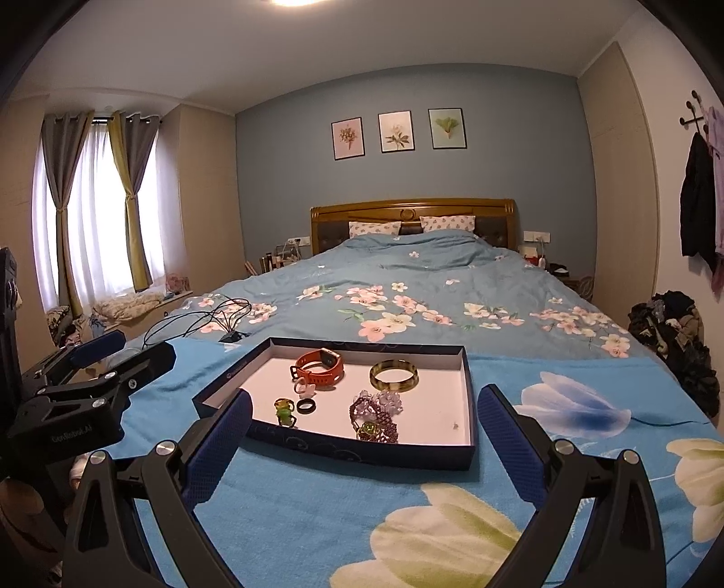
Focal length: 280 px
In the real scene, pixel (x=331, y=350) and pixel (x=261, y=174) are separated by 2.84 metres, point to point.
From pixel (x=159, y=295) to pixel (x=230, y=122) it is 2.06 metres.
Pixel (x=315, y=257) lies at roughly 1.91 metres from the camera.
The camera's distance to pixel (x=159, y=295) comes out to 1.96 metres.
Looking at pixel (x=230, y=122) and pixel (x=331, y=350), what sits nearer the lens is pixel (x=331, y=350).
The vector from pixel (x=345, y=224) to pixel (x=449, y=277) has a length of 1.39 metres.
From the lens, pixel (x=449, y=277) is about 1.24 metres away.
The camera is separated from pixel (x=345, y=224) by 2.36 metres.
